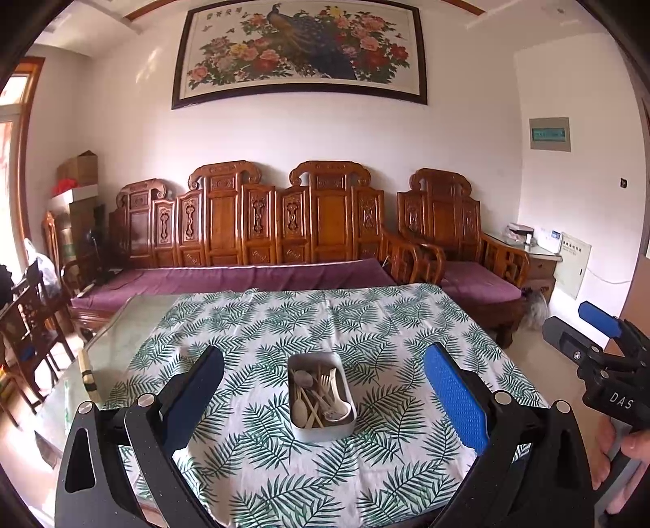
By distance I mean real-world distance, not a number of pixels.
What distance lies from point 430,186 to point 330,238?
79.9 cm

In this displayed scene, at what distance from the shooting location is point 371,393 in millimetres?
512

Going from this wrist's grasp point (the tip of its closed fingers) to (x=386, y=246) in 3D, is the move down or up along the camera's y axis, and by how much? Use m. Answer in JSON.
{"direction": "up", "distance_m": 0.224}

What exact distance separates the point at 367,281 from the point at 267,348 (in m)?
0.779

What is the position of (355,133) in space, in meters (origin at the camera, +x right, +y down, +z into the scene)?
(0.204, -0.942, 1.451)

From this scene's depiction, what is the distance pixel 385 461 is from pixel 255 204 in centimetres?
151.0

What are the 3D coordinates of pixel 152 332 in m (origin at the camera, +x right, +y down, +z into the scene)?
(-0.573, 0.184, 0.672)

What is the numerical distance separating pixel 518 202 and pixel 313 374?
2.255m

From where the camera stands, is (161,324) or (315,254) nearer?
(161,324)

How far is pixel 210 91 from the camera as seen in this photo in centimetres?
122.6

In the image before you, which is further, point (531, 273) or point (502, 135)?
point (502, 135)

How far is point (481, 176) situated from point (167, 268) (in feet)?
7.958

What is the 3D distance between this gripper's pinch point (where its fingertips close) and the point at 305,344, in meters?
0.570

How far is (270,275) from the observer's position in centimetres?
137.8

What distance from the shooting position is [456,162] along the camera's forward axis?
1539 millimetres

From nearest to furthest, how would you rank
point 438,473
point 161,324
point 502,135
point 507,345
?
point 438,473
point 161,324
point 507,345
point 502,135

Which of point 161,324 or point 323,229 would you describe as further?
point 323,229

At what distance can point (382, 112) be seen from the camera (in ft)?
4.583

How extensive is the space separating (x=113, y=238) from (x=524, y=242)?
323.9 centimetres

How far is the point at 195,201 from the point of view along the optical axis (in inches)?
57.95

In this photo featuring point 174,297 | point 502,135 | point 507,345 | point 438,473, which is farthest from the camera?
point 502,135

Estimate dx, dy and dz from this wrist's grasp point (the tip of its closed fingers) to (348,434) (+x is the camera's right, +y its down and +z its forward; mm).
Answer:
(45, 263, 273)

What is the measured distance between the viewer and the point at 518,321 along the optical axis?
1.222 m

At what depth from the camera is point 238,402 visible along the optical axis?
0.475 meters

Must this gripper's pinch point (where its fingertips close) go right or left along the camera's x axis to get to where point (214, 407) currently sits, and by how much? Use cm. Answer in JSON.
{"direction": "left", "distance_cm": 24.0}

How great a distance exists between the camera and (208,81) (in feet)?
3.887

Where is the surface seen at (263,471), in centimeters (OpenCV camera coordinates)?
(-10.6, 34.0, 32.8)
